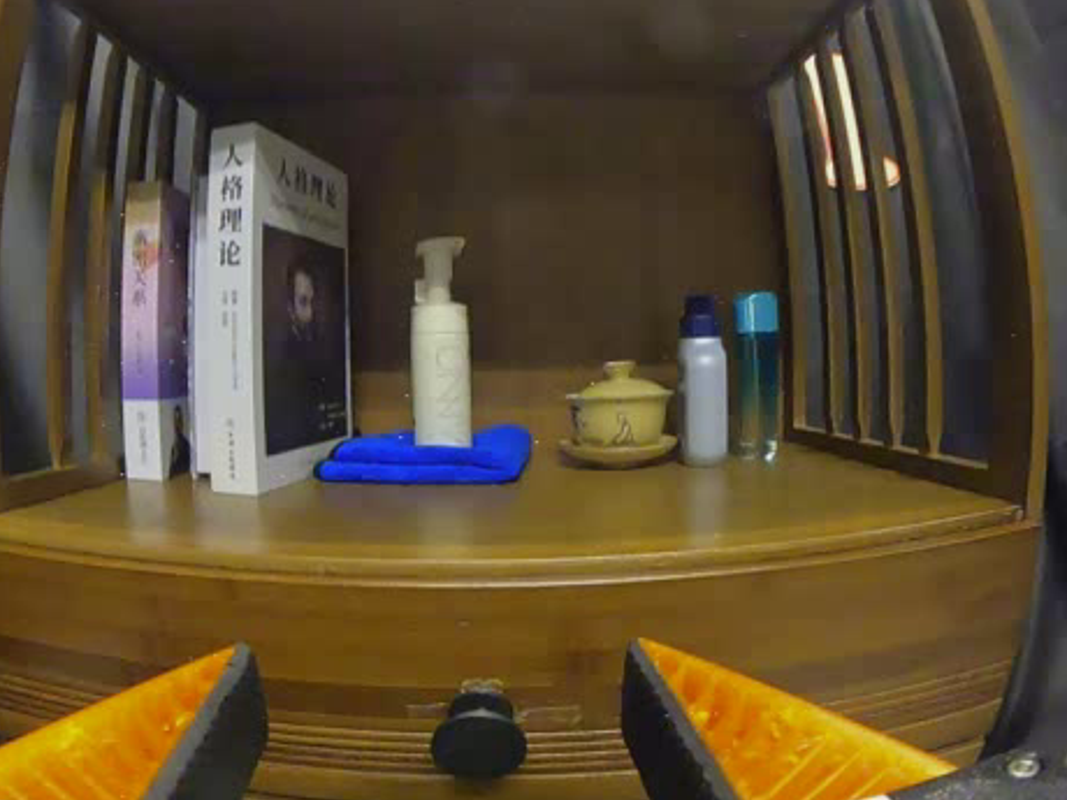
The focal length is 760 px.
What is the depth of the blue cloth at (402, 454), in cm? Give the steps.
Physical size: about 13.6 cm
Opposite edges: (332, 454), (530, 454)
Size in the image = 530 - 332 = 198 px
Distance = focal length * physical size / size in the image = 760 * 13.6 / 198 = 52.2 cm
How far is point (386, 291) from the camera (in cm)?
67.2
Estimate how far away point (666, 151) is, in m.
0.654
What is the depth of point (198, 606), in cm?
30.5
